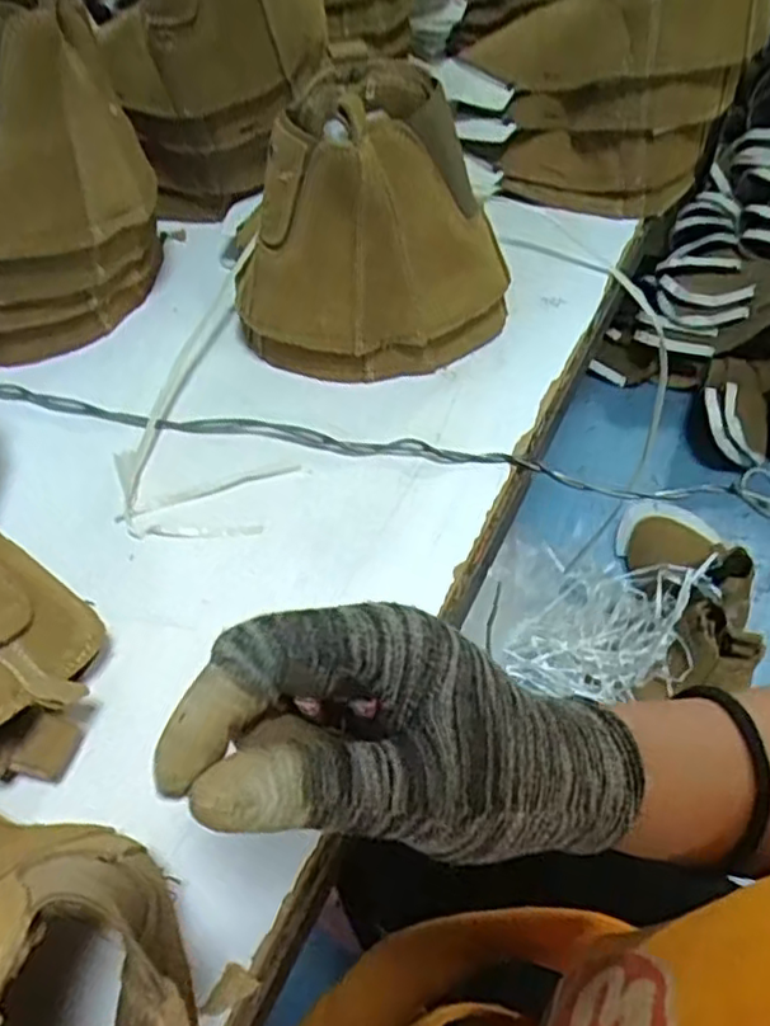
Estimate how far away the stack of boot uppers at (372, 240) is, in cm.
46.8
